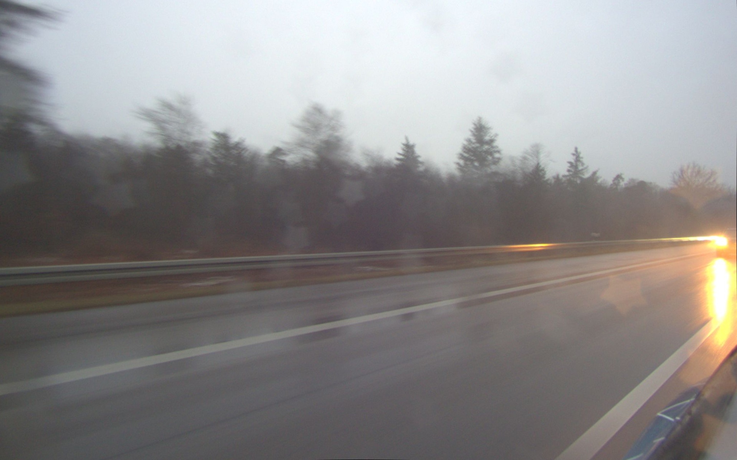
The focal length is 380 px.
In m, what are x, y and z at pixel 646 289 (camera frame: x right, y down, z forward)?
(6.91, 1.51, 9.28)

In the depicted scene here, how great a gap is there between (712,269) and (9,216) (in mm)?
23463

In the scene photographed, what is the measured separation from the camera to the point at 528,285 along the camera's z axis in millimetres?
10171

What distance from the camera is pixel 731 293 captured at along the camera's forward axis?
9073 millimetres

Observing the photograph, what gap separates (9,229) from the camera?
11.1 meters

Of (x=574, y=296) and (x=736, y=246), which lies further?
(x=736, y=246)

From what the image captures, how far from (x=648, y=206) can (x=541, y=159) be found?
87.6ft

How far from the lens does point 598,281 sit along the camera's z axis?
10.8m

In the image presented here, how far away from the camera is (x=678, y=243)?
37.3 meters

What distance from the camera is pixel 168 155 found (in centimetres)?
5276

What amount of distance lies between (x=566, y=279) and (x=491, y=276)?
6.94 ft

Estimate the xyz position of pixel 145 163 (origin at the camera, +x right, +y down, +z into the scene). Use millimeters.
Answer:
(-26592, -7324, 46421)

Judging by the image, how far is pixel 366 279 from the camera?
11316 mm

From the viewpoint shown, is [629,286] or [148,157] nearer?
[629,286]

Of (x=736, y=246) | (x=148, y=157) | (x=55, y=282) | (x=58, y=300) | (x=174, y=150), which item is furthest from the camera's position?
(x=174, y=150)

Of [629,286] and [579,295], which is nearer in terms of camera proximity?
[579,295]

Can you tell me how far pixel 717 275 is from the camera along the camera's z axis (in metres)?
12.5

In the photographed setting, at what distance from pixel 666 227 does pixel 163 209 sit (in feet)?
276

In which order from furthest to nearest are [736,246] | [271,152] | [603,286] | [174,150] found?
1. [271,152]
2. [174,150]
3. [736,246]
4. [603,286]

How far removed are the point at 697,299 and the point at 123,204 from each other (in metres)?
52.4

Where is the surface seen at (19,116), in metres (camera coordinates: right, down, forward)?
(-18.27, -5.58, 20.26)

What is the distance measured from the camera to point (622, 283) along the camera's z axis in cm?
1042

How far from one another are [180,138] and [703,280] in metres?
54.8
